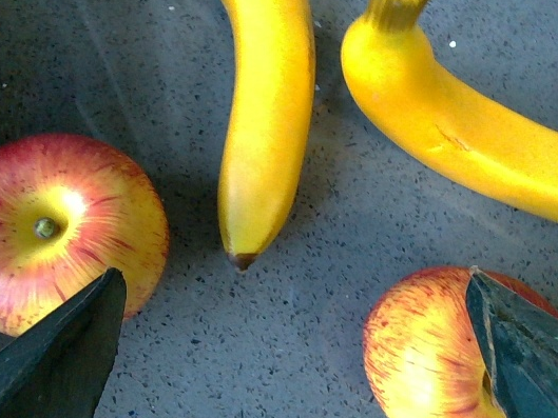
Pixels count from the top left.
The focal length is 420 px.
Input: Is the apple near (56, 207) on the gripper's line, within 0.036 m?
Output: no
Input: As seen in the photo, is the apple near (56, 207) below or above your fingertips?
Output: above
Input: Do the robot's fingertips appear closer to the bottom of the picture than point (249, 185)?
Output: yes
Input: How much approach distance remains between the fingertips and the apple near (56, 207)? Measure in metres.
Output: around 0.037 m
